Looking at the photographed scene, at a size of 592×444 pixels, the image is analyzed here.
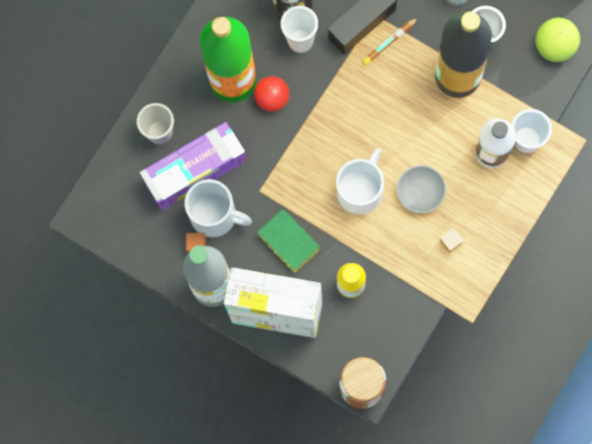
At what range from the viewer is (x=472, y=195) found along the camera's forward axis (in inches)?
117.63

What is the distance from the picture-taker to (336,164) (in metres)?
3.009

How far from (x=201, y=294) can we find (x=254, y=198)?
0.829ft

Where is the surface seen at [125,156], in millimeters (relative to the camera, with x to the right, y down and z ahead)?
(-323, -123, 3026)

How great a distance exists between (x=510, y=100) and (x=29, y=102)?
1.366 metres

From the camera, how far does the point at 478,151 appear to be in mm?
2955

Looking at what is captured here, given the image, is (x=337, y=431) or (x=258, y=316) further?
(x=337, y=431)

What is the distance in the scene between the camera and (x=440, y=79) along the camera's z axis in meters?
2.978

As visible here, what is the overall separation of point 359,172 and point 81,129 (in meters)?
1.089

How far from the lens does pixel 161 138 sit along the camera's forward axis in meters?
2.964

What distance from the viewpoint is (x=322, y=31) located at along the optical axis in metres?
3.069

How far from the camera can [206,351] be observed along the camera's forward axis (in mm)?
3746

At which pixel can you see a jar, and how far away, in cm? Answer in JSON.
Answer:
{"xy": [363, 383], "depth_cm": 279.9}

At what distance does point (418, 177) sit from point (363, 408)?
1.460 feet

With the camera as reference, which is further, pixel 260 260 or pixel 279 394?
pixel 279 394

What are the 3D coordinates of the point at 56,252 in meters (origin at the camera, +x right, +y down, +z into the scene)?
(-0.570, 0.072, 3.808)

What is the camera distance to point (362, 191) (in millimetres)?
2991

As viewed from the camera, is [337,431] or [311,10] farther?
[337,431]
